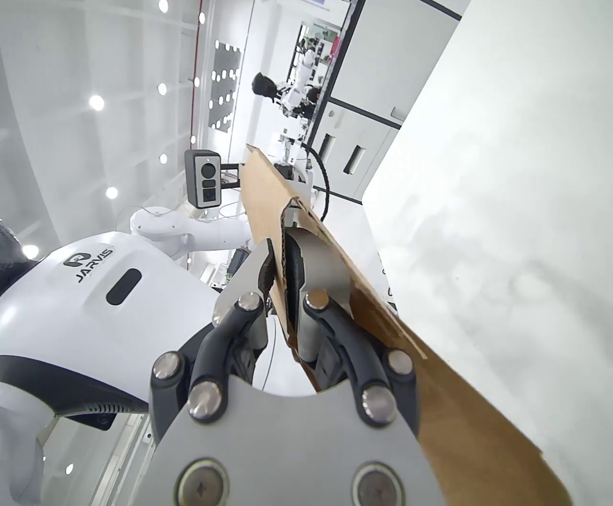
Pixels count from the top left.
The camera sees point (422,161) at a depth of 49.3 cm.
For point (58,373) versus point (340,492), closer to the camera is point (340,492).
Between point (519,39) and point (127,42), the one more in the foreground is point (519,39).
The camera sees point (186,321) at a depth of 36.8 cm.
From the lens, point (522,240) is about 24.9 cm away.
